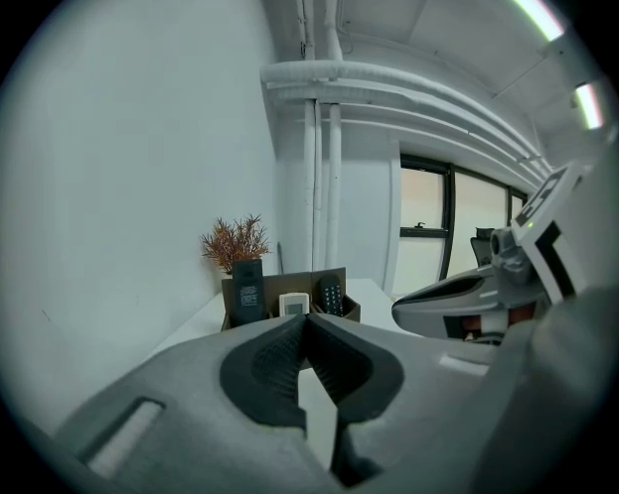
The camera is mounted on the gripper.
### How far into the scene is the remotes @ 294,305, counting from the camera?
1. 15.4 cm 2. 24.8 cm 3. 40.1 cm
2

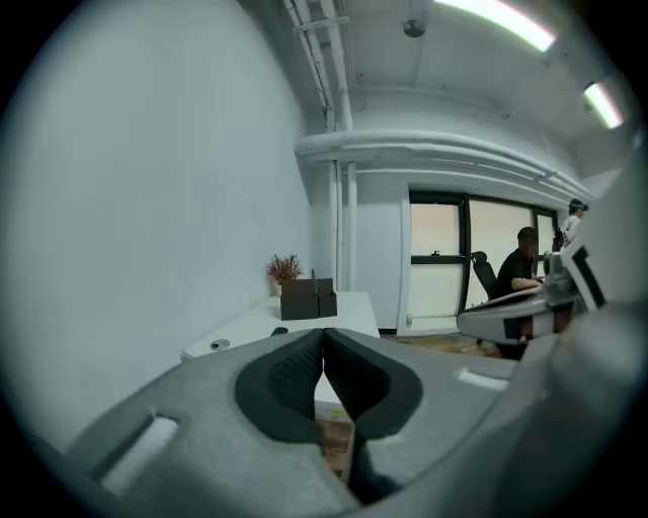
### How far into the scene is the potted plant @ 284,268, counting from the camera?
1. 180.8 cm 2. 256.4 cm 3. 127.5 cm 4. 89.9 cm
4

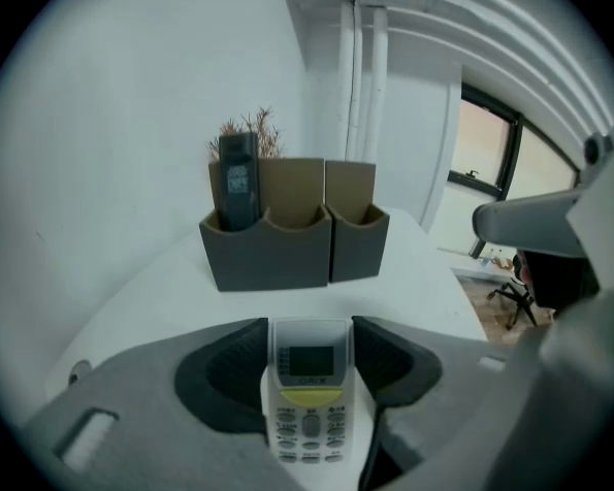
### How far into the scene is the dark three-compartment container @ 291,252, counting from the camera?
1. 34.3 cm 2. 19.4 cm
2

